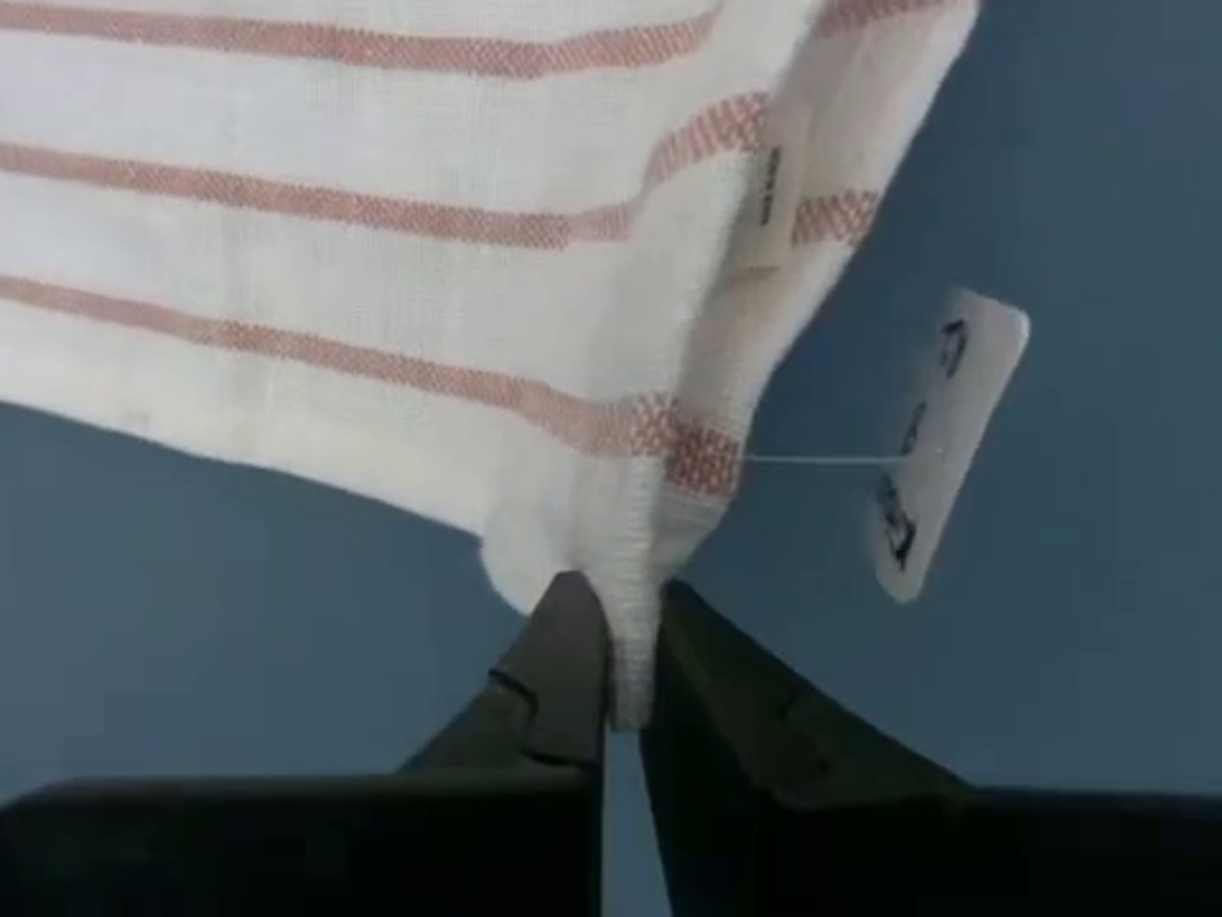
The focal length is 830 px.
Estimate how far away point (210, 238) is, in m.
0.183
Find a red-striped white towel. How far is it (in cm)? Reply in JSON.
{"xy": [314, 238], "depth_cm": 17.8}
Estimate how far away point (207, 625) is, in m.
0.220
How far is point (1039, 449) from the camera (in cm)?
16.1
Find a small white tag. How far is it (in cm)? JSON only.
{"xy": [983, 340], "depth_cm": 15.1}
